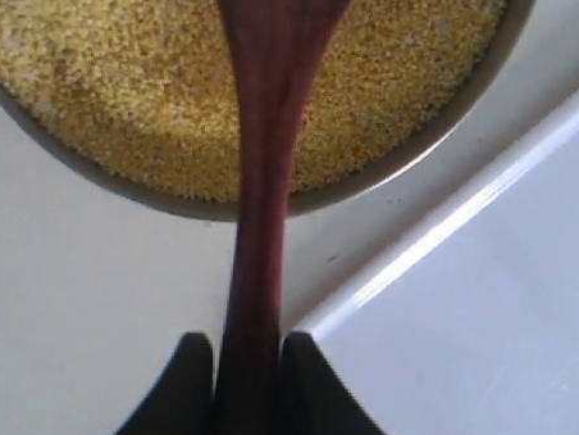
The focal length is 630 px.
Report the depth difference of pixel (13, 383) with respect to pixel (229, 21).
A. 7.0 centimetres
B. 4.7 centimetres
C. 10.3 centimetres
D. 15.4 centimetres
D
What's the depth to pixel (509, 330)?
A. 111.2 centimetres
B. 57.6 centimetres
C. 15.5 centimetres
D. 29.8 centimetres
D
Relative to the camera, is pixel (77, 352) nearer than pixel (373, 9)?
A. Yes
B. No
B
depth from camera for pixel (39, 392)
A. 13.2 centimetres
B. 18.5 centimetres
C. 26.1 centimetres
C
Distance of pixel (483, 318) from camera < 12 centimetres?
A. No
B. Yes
A
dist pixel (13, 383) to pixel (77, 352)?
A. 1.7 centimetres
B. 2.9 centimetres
B
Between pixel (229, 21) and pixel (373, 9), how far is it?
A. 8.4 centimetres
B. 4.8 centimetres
A
